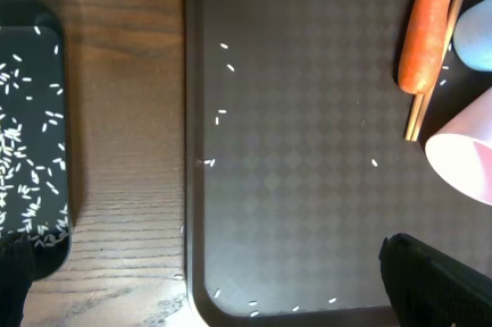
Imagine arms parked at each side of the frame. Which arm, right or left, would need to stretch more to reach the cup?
left
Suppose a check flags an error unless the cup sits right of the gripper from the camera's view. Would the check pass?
yes
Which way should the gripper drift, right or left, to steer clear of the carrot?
left
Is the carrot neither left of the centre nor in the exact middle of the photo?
yes
